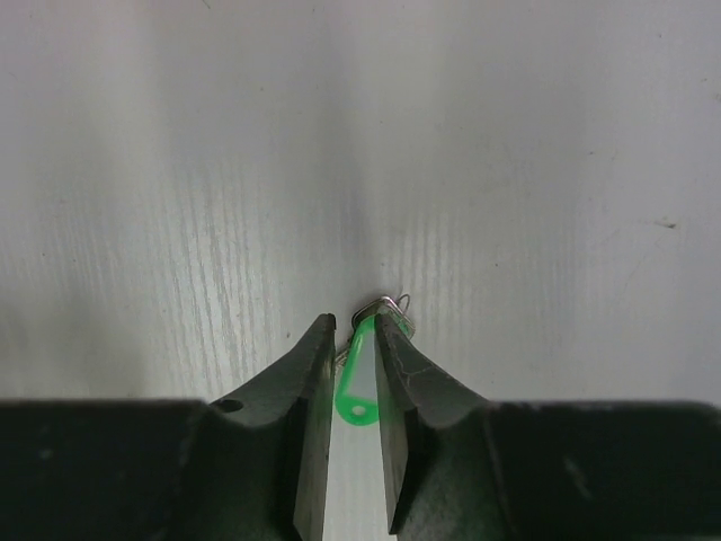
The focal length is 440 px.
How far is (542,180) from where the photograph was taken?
0.170 metres

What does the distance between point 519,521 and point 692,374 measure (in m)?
0.204

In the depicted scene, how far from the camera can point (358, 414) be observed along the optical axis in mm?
183

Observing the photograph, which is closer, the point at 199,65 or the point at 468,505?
the point at 468,505

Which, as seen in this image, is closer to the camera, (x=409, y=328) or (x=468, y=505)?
(x=468, y=505)

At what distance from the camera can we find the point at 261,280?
0.570ft

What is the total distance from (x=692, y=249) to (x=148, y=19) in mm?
228

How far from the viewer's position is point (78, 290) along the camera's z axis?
17.3 cm

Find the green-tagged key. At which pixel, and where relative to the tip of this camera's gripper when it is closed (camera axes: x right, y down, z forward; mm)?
[358,378], offset (1, 27, 32)

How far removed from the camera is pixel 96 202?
16.7 centimetres

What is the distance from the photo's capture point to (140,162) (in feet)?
0.543

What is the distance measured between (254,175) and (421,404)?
12.1cm

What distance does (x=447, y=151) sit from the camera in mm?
168

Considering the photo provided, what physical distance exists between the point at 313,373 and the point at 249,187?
0.321 ft

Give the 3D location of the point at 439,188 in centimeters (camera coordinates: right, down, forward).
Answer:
(3.1, -3.2, 17.0)

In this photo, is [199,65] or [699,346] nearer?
[199,65]

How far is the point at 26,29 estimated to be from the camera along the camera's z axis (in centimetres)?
15.7

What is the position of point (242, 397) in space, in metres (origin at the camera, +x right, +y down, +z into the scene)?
(-0.021, 0.023, 0.079)
